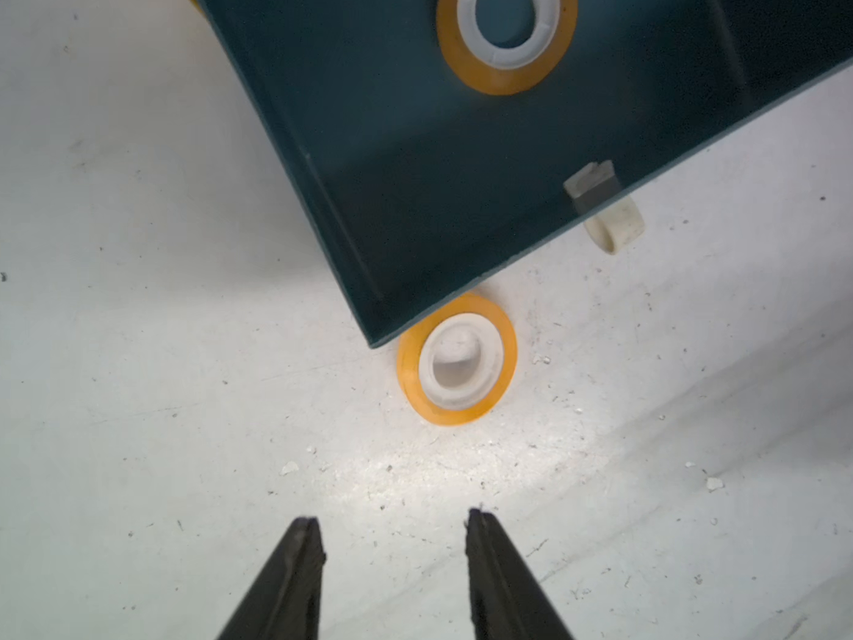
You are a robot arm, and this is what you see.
the orange tape roll at <454, 391> along-axis offset from the jaw tips (centimeters):
8.6
measured fingertip distance to the orange-yellow tape roll at <498, 80> (centimeters):
15.9
